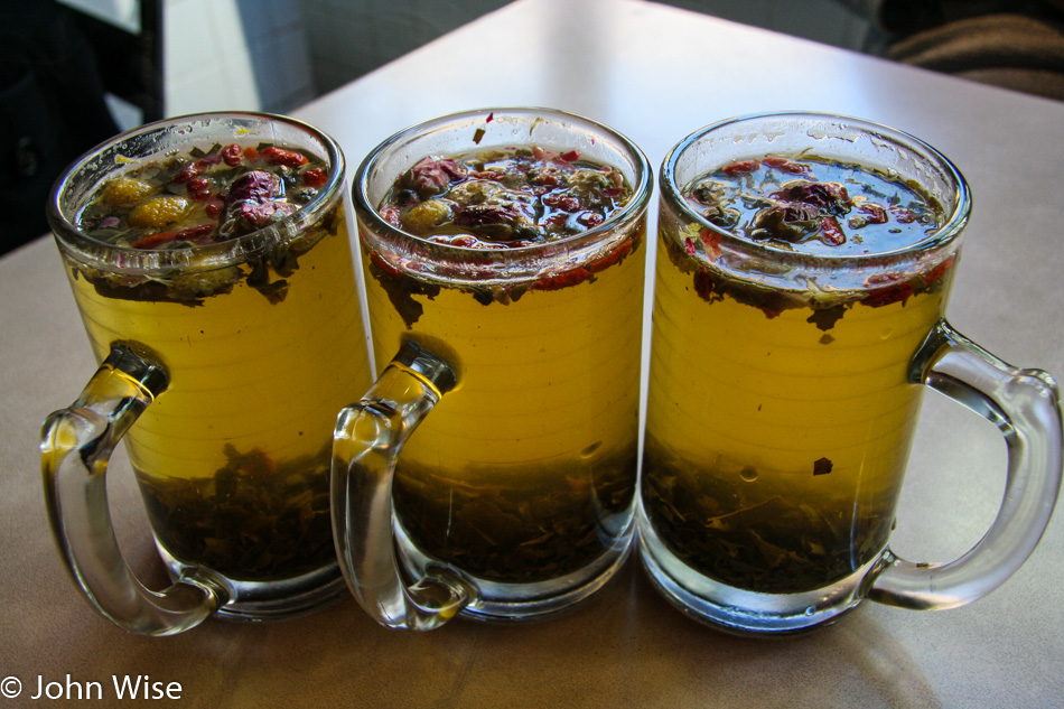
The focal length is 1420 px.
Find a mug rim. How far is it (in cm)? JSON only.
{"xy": [802, 257], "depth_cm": 34.2}
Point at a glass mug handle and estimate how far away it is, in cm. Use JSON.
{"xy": [90, 509], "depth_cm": 35.5}
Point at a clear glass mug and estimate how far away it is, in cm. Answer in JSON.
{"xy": [211, 378], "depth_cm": 37.2}
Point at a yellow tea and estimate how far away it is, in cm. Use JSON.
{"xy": [516, 366], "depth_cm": 36.5}
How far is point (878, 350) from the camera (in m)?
0.36
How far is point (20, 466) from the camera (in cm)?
48.2
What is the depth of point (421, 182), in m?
0.39
